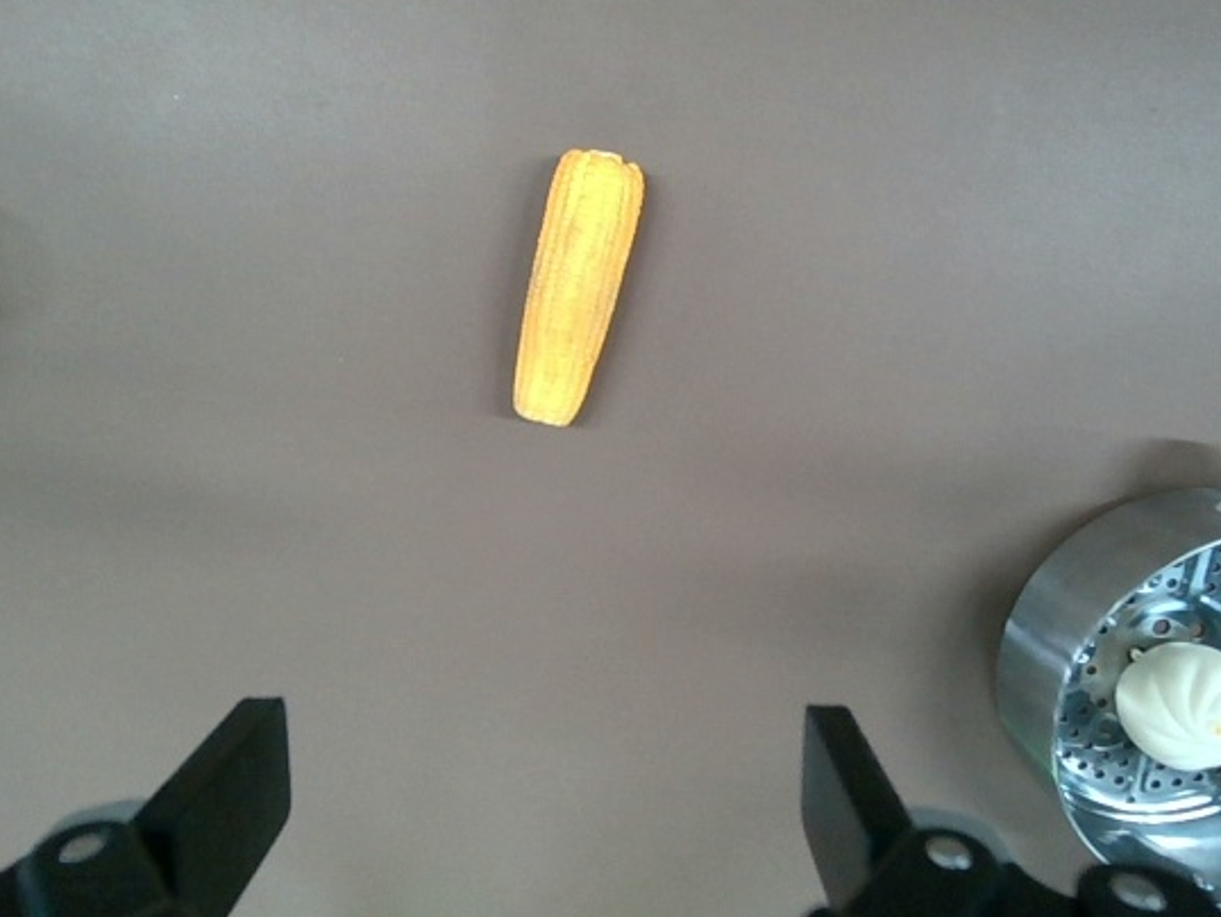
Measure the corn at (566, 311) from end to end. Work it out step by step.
Physical size: about 15.2 cm
Opposite edges: (540, 420), (606, 153)
Apparent size = sqrt((606 - 540)^2 + (420 - 153)^2) = 275 px
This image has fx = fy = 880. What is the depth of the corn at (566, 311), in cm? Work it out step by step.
Depth = focal length * physical size / apparent size = 880 * 15.2 / 275 = 48.6 cm
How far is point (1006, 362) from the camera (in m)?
0.532
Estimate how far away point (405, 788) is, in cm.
59.2
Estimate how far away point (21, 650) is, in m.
0.568
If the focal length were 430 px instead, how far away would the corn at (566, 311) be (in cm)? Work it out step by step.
Depth = focal length * physical size / apparent size = 430 * 15.2 / 275 = 23.8 cm
